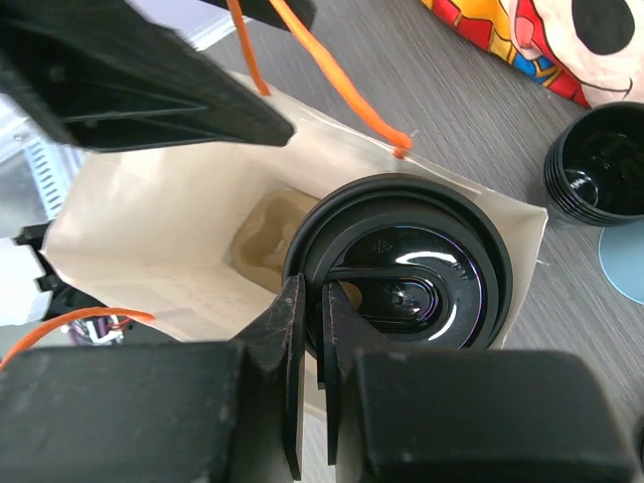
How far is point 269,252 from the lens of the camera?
0.441 meters

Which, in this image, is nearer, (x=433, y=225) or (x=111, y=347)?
(x=111, y=347)

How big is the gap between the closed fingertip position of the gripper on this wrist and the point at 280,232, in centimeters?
30.3

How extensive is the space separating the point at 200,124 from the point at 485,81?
387 mm

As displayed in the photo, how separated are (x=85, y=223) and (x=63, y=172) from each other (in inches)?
14.84

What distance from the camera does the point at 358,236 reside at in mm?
136

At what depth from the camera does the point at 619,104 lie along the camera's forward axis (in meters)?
0.287

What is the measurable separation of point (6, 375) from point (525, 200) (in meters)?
0.448

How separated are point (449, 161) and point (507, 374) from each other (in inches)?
16.78

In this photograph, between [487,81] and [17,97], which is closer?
[17,97]

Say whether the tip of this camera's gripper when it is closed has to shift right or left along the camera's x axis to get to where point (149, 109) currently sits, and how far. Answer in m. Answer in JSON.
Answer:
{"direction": "left", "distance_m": 0.056}

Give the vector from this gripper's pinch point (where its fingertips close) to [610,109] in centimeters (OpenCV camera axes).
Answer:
(21.7, -11.7, 14.2)

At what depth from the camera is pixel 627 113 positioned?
0.294 meters

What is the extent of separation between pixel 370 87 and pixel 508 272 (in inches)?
14.49

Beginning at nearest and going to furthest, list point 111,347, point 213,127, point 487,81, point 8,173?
point 111,347 < point 213,127 < point 487,81 < point 8,173

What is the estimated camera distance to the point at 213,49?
50.9 cm

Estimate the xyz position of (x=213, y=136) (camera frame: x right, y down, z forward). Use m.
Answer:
(-0.043, -0.041, 0.154)

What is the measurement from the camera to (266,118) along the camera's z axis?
14.6 cm

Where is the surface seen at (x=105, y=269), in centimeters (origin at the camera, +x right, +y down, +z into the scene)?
(-13.7, 1.8, 24.5)

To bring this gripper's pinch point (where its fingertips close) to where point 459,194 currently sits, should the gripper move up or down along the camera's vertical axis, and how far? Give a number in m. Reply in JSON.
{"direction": "up", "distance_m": 0.035}

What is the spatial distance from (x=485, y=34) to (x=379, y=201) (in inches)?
13.71

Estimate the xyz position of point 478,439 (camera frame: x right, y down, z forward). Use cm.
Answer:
(1.2, 1.5, 3.0)

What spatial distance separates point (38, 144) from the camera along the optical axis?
544 millimetres

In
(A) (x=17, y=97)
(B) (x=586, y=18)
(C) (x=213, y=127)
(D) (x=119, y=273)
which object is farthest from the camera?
(B) (x=586, y=18)

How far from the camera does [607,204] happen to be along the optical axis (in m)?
0.354

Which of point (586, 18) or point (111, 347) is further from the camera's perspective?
point (586, 18)

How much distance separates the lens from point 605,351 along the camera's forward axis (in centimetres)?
37.6
